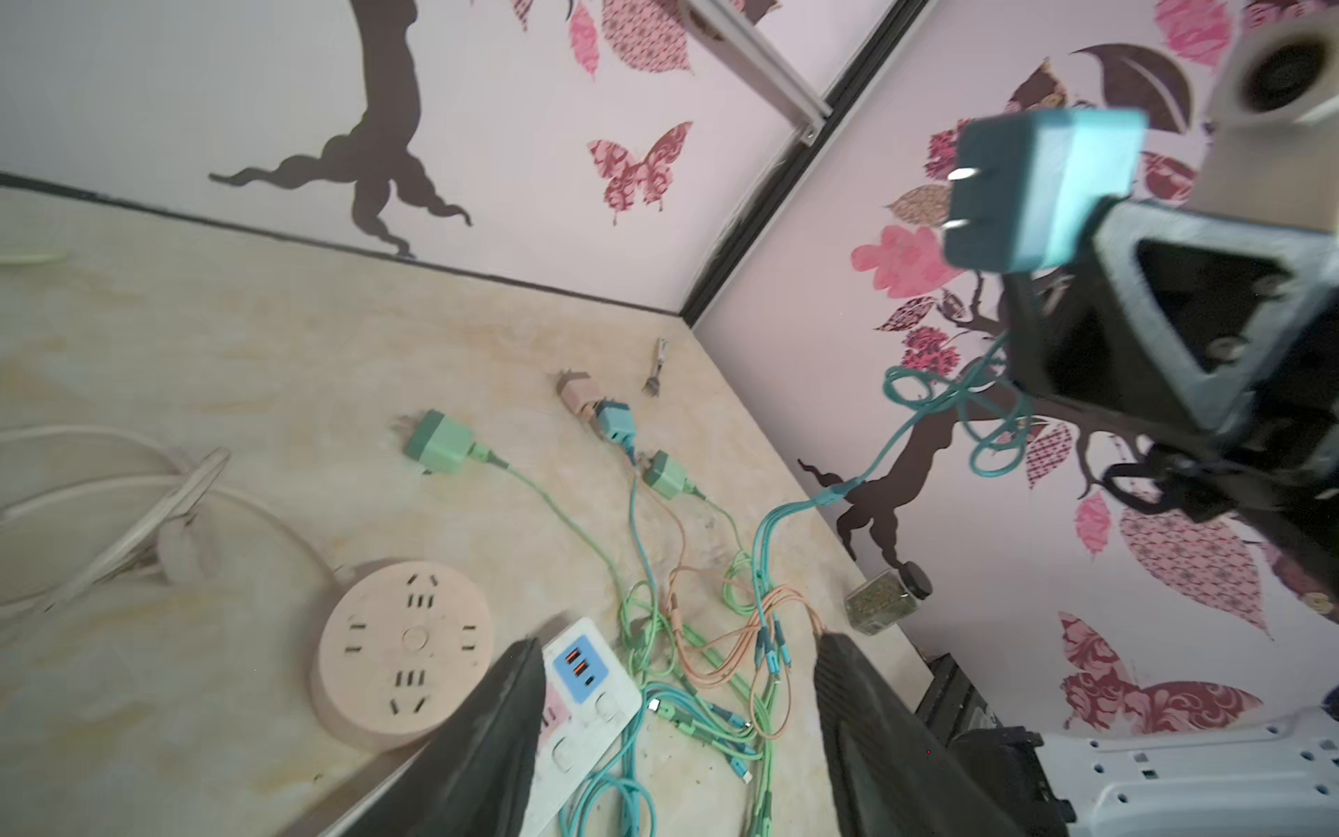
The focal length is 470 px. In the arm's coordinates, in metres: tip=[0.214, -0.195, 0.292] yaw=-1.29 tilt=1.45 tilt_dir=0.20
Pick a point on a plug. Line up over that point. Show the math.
Plug: at (443, 443)
Where the gripper would land: below the picture
Offset right in the picture: about -0.077 m
Offset up in the picture: about 0.270 m
Picture right, in the arm's axes = (cos(yaw), sin(yaw)) = (cos(-1.29), sin(-1.29)) = (0.277, -0.961)
Picture up, in the arm's axes = (-sin(yaw), cos(yaw)) = (0.961, 0.277)
Move = offset right * picture right + offset up * picture up = -0.077 * (0.277, -0.961) + 0.270 * (0.961, 0.277) = (0.238, 0.149) m
New position = tip + move = (0.214, -0.195) + (0.238, 0.149) = (0.452, -0.046) m
Distance to move = sqrt(0.238^2 + 0.149^2) = 0.281 m
Lined up before moving (within 0.02 m)? 0.281 >= 0.02, so no
